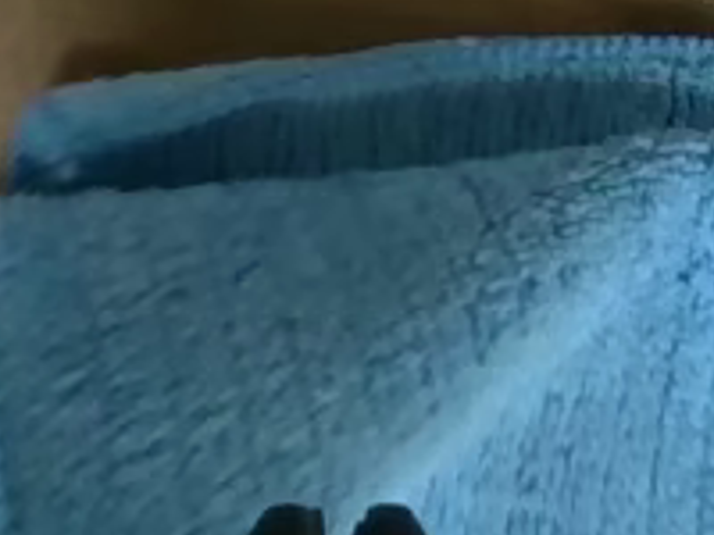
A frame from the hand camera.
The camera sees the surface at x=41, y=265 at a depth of 5.7 inches.
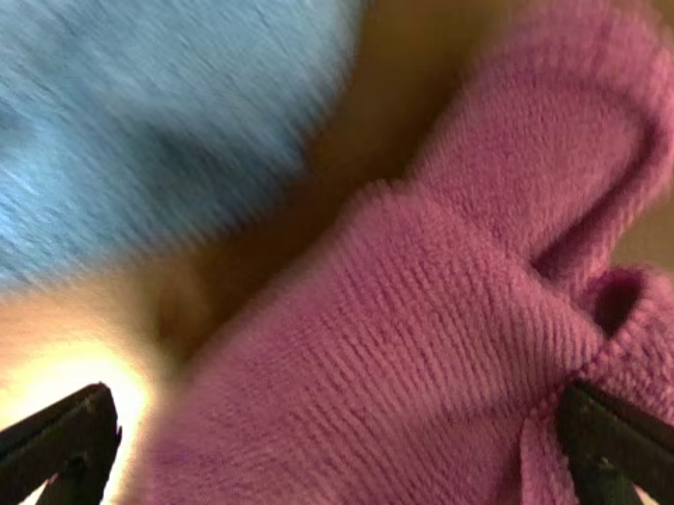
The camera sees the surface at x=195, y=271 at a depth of 4.4 inches.
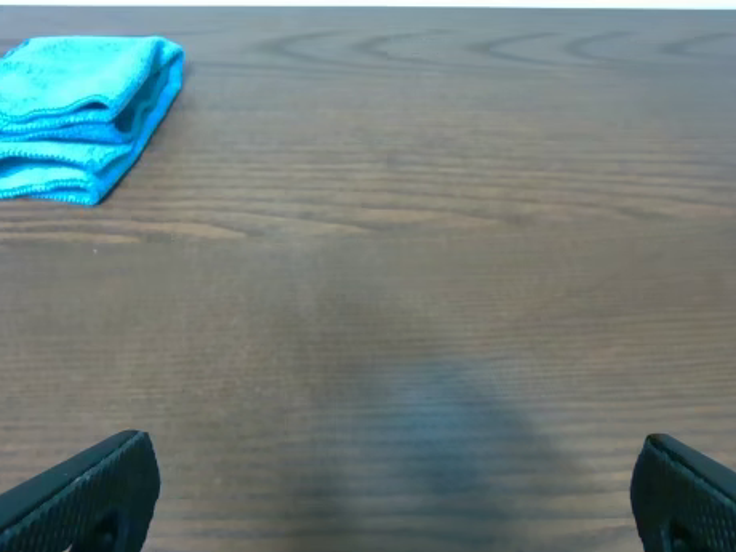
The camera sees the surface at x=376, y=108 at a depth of 16.2 inches.
